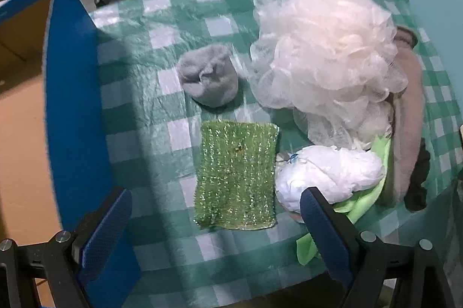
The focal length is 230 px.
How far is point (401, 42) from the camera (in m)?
0.18
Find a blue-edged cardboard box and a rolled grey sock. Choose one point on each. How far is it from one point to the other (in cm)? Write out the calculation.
Blue-edged cardboard box: pixel (74, 82), depth: about 17.6 cm
Rolled grey sock: pixel (211, 81), depth: about 20.1 cm
Gap across the image: about 12.3 cm
Depth gap = 20.1 - 17.6 = 2.5 cm
Distance = sqrt(gap across the image^2 + depth gap^2) = sqrt(12.3^2 + 2.5^2) = 12.6 cm
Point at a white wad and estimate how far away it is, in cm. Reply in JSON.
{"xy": [327, 174], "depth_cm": 15.4}
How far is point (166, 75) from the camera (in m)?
0.24
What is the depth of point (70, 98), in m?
0.17
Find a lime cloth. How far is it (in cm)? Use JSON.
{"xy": [360, 202], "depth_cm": 17.4}
